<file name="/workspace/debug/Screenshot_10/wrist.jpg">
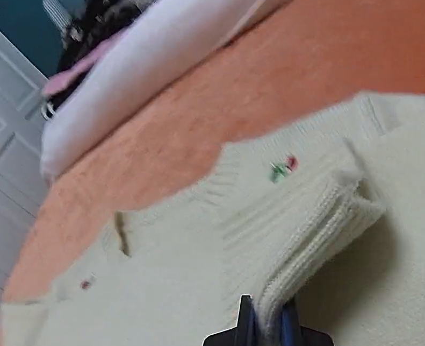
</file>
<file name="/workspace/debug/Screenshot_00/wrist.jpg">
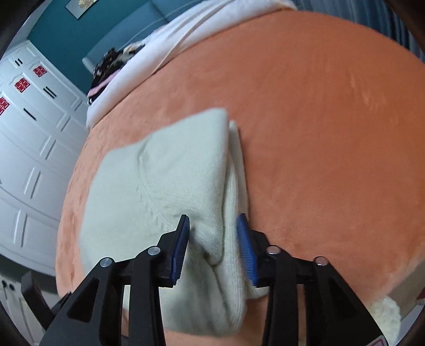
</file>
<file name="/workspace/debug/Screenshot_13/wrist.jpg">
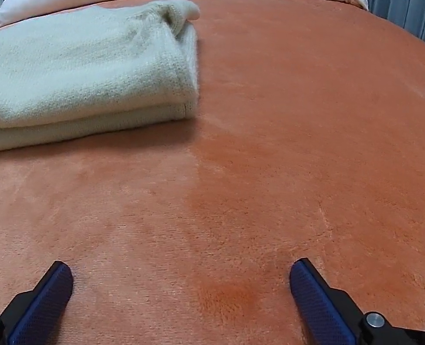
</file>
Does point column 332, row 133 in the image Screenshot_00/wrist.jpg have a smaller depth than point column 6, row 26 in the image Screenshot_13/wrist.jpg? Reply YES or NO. YES
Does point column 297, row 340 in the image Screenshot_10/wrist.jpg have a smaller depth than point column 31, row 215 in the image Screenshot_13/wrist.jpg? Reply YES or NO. YES
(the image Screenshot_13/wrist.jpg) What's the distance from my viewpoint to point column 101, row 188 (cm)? approx. 13.9 cm
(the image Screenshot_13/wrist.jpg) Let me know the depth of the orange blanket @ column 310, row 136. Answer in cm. approx. 18.1 cm
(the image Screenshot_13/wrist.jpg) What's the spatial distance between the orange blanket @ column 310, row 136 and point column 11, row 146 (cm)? approx. 21.7 cm
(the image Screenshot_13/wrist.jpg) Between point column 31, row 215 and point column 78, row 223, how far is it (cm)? approx. 3.1 cm
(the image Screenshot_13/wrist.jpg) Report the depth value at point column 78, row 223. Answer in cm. approx. 12.1 cm
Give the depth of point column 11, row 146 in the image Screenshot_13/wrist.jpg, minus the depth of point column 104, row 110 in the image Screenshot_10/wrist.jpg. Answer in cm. -56.6 cm
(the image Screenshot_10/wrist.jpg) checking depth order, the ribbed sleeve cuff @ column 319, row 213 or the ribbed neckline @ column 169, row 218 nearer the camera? the ribbed sleeve cuff
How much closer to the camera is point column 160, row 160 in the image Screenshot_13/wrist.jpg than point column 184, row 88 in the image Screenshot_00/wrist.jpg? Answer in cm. 25.3 cm
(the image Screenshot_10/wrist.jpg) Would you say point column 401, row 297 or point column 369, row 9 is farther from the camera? point column 369, row 9
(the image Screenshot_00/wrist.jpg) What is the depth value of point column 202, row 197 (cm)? approx. 13.1 cm
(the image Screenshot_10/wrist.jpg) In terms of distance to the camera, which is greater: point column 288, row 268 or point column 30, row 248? point column 30, row 248
